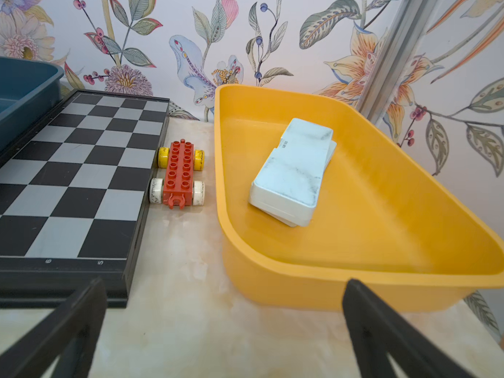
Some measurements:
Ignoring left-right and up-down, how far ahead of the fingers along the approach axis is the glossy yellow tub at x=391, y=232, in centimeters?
16.5
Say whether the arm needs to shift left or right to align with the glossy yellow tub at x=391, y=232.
right
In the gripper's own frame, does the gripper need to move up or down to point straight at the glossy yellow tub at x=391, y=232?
down
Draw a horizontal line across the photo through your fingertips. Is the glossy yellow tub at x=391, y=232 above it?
yes
